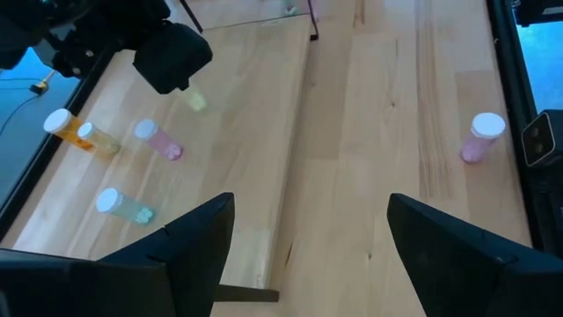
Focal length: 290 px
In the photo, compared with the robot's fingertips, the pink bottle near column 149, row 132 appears higher.
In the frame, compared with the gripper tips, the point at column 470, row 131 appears higher.
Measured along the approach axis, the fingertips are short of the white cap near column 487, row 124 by 17 cm.
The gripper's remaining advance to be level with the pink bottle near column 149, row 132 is 22 cm.
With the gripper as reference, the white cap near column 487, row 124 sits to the right.
